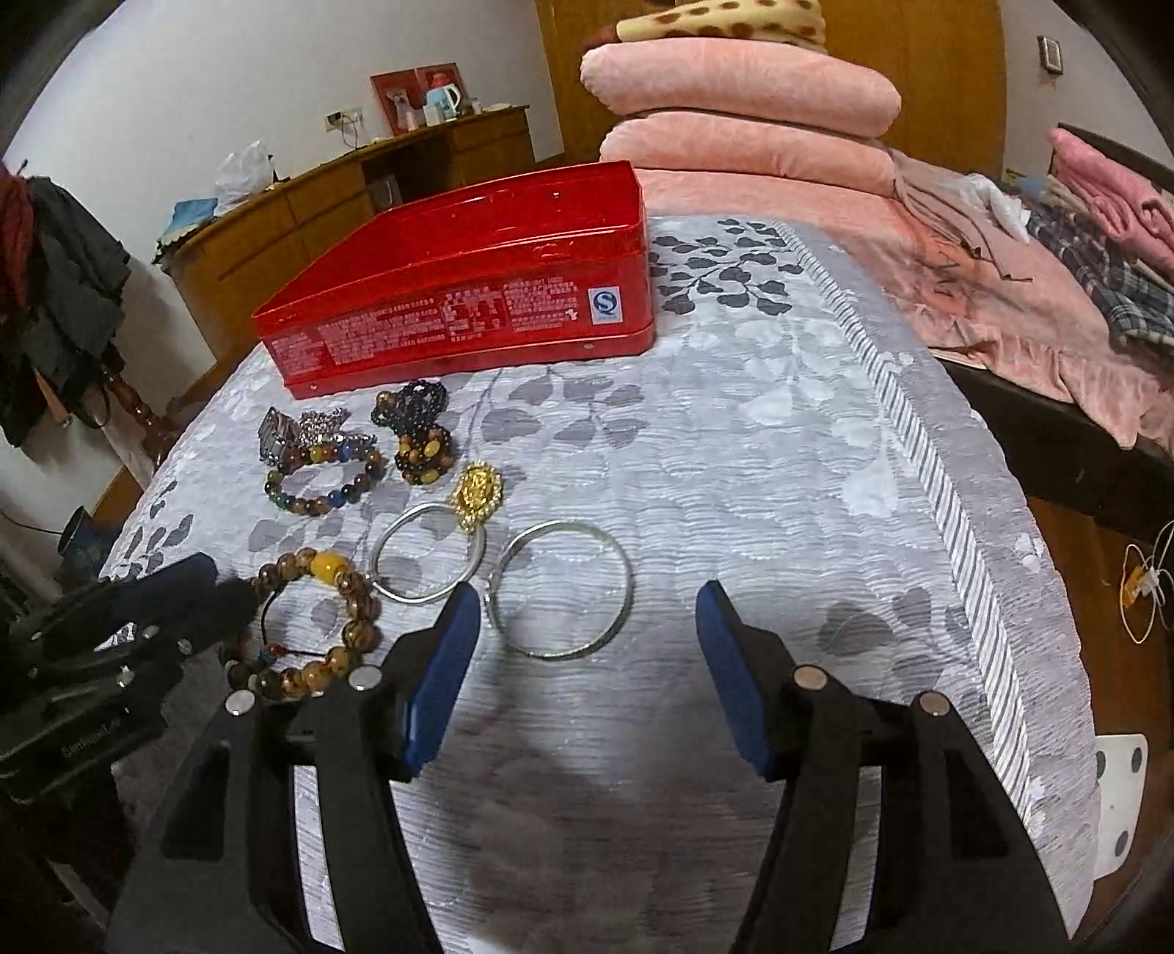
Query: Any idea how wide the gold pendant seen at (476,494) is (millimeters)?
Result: Something like 25 millimeters.
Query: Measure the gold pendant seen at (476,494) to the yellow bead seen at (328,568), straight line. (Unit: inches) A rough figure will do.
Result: Around 3 inches.
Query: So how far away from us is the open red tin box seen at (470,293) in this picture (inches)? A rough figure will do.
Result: Its depth is about 8 inches.
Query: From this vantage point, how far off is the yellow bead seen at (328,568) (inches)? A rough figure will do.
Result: Around 6 inches.
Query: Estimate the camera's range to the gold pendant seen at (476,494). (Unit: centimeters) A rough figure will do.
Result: Looks like 17 centimeters.
